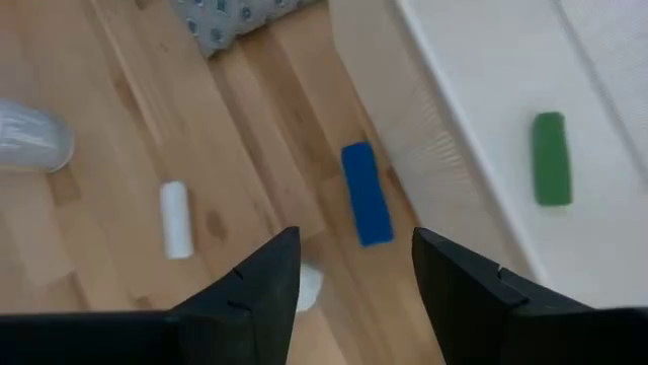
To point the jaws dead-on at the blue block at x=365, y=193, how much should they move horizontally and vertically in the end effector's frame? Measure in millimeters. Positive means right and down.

28, 74

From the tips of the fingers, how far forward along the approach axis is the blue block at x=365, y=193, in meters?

0.224

